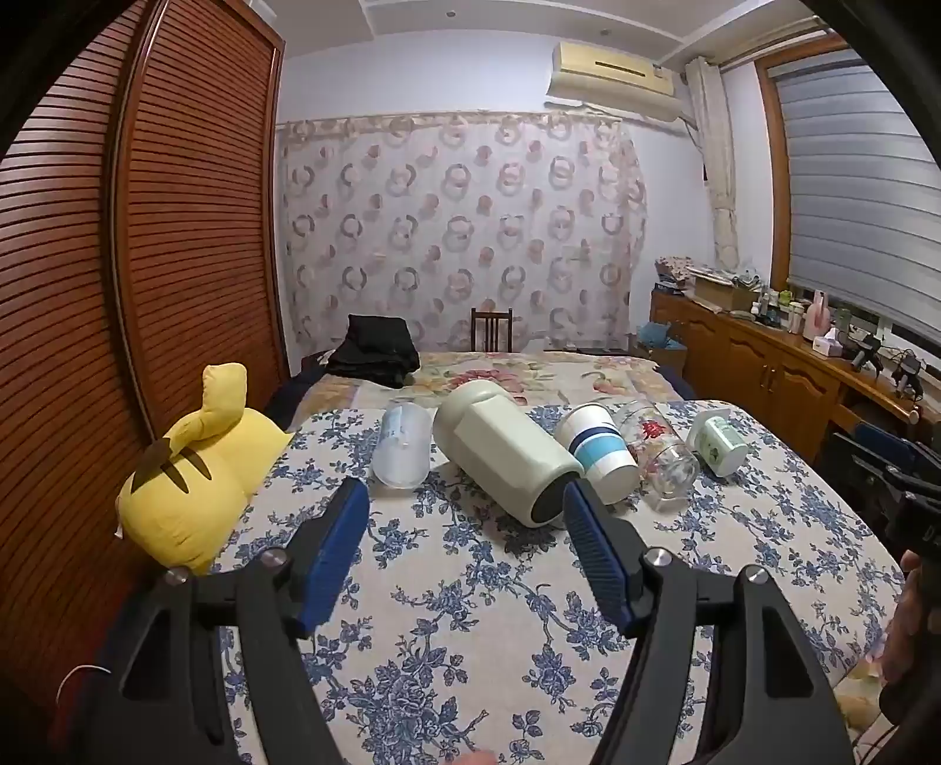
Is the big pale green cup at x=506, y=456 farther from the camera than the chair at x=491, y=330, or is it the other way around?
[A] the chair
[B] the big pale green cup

[A] the chair

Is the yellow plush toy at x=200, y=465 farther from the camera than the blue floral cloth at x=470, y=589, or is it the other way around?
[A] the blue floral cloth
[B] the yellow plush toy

[B] the yellow plush toy

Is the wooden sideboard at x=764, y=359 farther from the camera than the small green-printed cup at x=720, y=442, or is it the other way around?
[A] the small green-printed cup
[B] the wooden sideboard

[B] the wooden sideboard

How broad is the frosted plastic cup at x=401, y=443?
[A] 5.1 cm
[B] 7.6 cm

[A] 5.1 cm

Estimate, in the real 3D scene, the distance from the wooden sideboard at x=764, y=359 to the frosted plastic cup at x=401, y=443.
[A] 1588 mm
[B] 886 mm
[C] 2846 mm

[A] 1588 mm

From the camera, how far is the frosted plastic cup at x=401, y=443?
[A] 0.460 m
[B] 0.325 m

[B] 0.325 m

